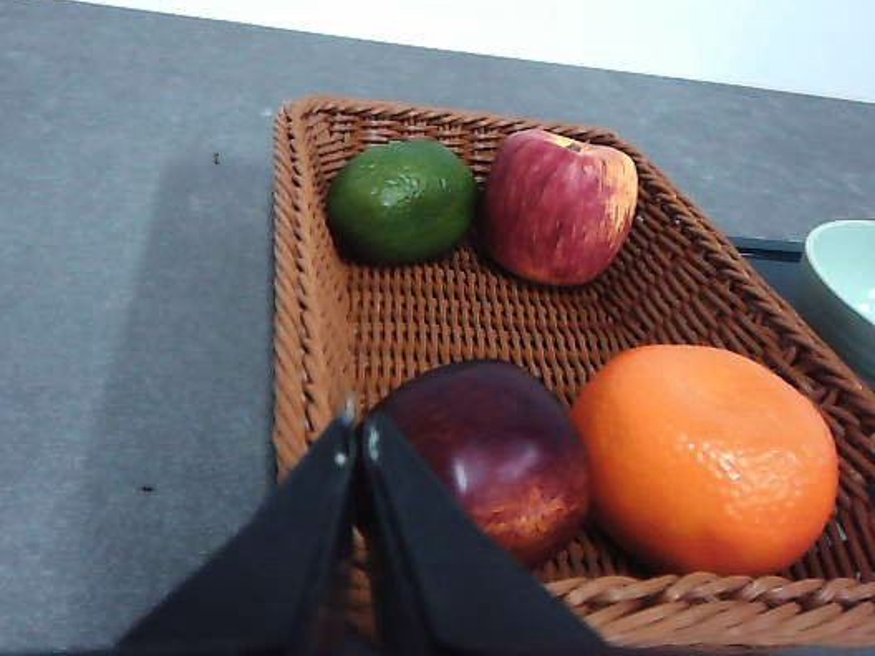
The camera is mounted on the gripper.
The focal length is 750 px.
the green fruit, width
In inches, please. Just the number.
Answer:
2.8
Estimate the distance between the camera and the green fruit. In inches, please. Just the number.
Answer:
13.3
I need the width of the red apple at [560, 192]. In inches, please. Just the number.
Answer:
2.7
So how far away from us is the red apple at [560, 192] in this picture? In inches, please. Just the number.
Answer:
13.2
